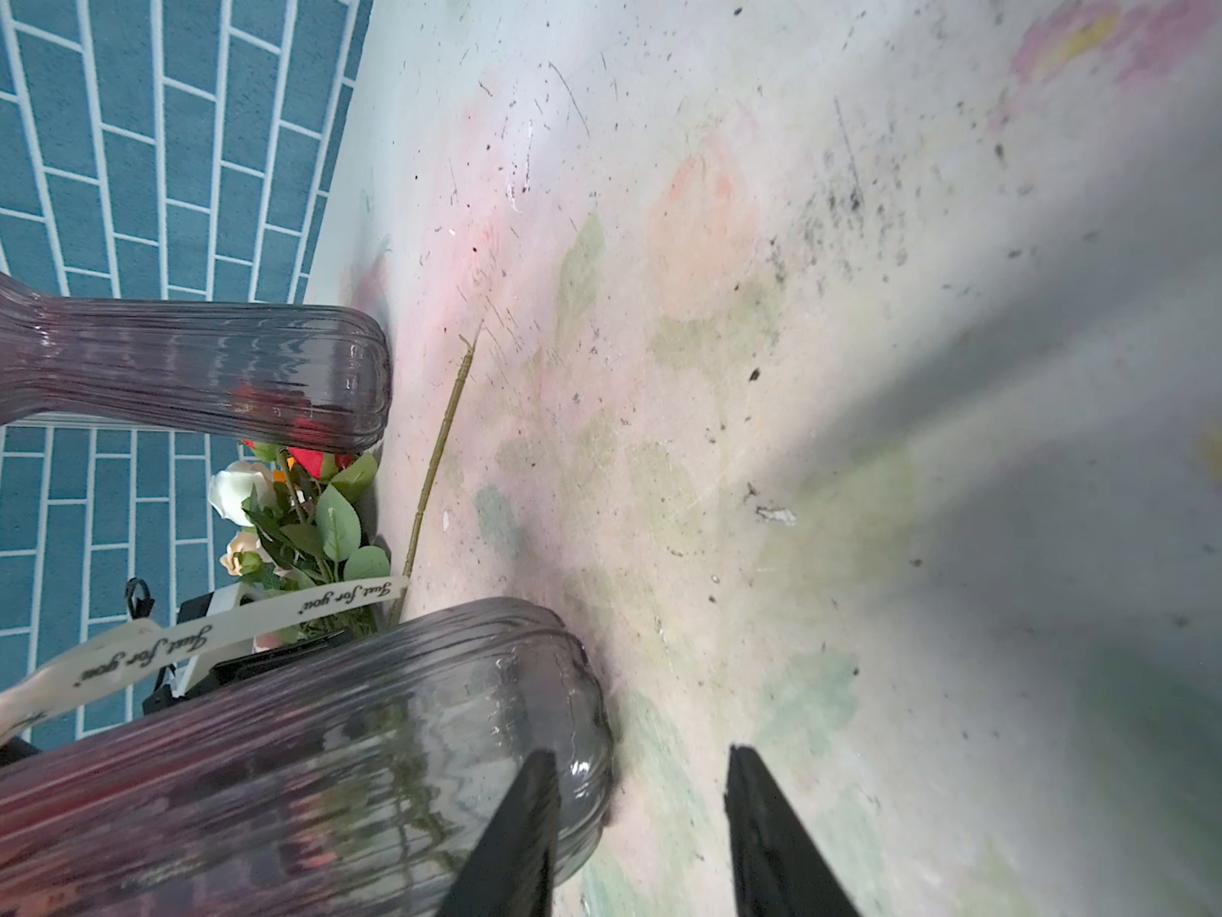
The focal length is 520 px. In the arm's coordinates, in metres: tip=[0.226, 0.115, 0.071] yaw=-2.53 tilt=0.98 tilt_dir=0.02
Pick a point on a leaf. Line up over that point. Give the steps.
Leaf: at (339, 526)
Spot straight below the gripper: (814, 690)
Offset right in the image ≈ -0.366 m
Offset up in the image ≈ 0.021 m
Image right, in the arm's axes = (cos(yaw), sin(yaw)) = (cos(-2.53), sin(-2.53)) = (-0.819, -0.574)
Image up, in the arm's axes = (-sin(yaw), cos(yaw)) = (0.574, -0.819)
Move = offset right × image right + offset up × image up = -0.366 × (-0.819, -0.574) + 0.021 × (0.574, -0.819) = (0.312, 0.193) m
Target = tip + move = (0.226, 0.115) + (0.312, 0.193) = (0.538, 0.308) m
Distance to move = √(0.312² + 0.193²) = 0.367 m
Already lined up (within 0.02 m)? 0.367 ≥ 0.02, so no
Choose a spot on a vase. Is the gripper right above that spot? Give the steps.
Vase: at (273, 374)
Spot straight below the gripper: (814, 690)
Offset right in the image ≈ -0.345 m
Offset up in the image ≈ 0.120 m
Image right, in the arm's axes = (cos(yaw), sin(yaw)) = (cos(-2.53), sin(-2.53)) = (-0.819, -0.574)
Image up, in the arm's axes = (-sin(yaw), cos(yaw)) = (0.574, -0.819)
Move = offset right × image right + offset up × image up = -0.345 × (-0.819, -0.574) + 0.120 × (0.574, -0.819) = (0.351, 0.100) m
Target = tip + move = (0.226, 0.115) + (0.351, 0.100) = (0.577, 0.215) m
Distance to move = √(0.351² + 0.100²) = 0.365 m
Lined up (within 0.02 m)? 0.365 ≥ 0.02, so no
